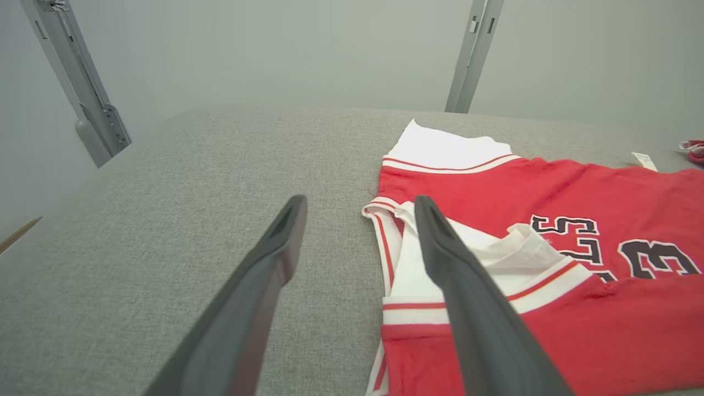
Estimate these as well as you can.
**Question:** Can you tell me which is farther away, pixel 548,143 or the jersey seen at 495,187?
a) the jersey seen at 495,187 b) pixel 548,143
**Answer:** b)

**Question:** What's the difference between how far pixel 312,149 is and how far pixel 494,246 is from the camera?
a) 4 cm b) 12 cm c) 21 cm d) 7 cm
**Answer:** b)

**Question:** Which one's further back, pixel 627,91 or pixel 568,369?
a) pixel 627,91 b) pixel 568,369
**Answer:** a)

